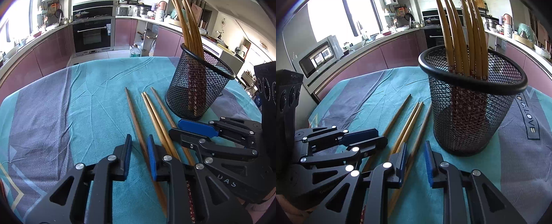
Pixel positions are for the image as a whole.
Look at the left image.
Who's farther from the camera here, the darkest chopstick @ <134, 112> or pixel <148, 155>?
(A) the darkest chopstick @ <134, 112> (B) pixel <148, 155>
-> A
Depth of the teal tablecloth @ <103, 107> from the viewer?
(A) 25.2 centimetres (B) 15.0 centimetres (C) 8.9 centimetres
-> B
Distance of pixel <76, 179> from the lens?
(A) 2.9 centimetres (B) 5.0 centimetres
-> B
Which has the larger depth value, pixel <91, 168> or pixel <88, 82>?
(A) pixel <91, 168> (B) pixel <88, 82>
-> B
Is pixel <113, 143> nearer to the camera than pixel <117, 87>, or the other way round?
(A) pixel <113, 143> (B) pixel <117, 87>
-> A
Give me the depth of pixel <117, 104>.
(A) 63.2 centimetres (B) 31.4 centimetres (C) 15.6 centimetres (D) 7.7 centimetres
-> C
